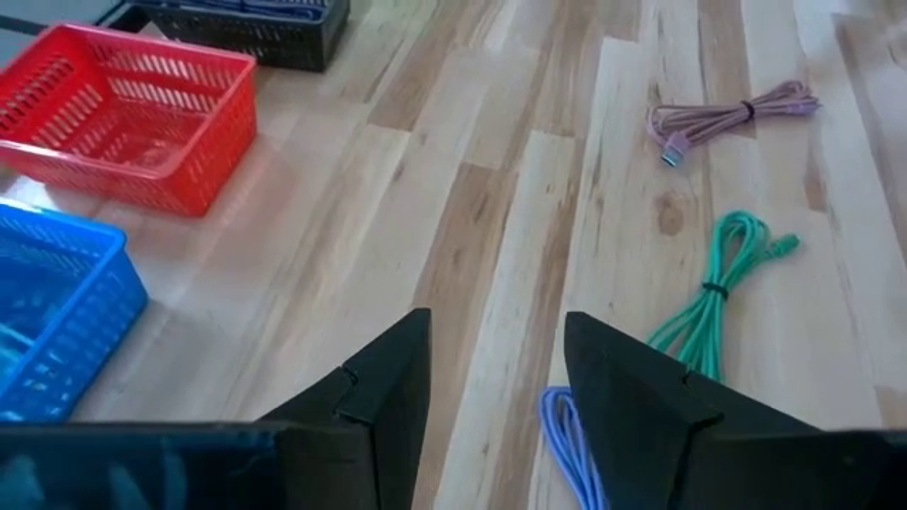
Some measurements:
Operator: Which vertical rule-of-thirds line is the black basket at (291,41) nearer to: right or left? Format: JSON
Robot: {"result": "left"}
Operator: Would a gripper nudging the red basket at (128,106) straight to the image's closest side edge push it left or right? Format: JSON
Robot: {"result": "left"}
